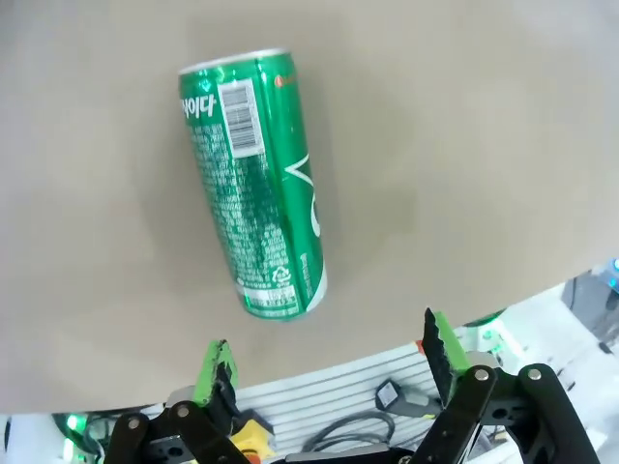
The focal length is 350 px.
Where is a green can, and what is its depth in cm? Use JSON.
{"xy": [256, 185], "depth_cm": 14.3}
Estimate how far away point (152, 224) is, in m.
0.192
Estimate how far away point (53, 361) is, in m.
0.219
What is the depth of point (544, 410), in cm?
7.0
